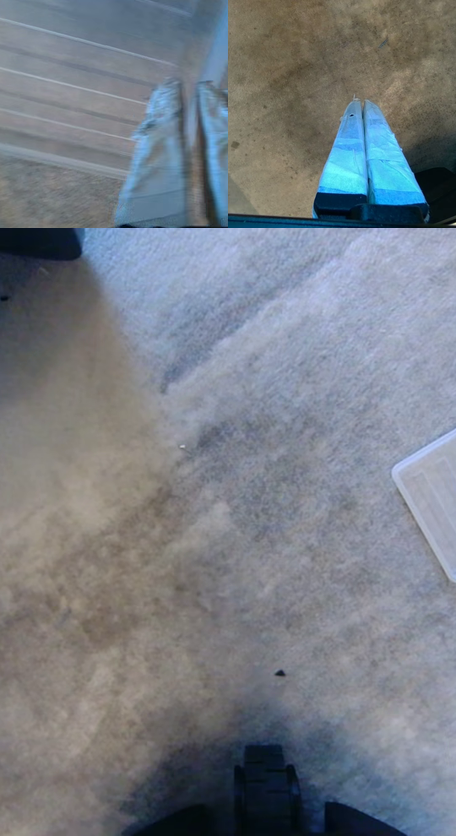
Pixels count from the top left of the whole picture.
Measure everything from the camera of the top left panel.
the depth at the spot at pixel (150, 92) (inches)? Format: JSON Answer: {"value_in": 7.9}
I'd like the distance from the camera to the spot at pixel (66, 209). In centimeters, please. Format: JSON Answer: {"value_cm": 28.0}
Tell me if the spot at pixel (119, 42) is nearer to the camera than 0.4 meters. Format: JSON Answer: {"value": true}
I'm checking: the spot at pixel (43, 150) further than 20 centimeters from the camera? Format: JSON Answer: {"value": true}
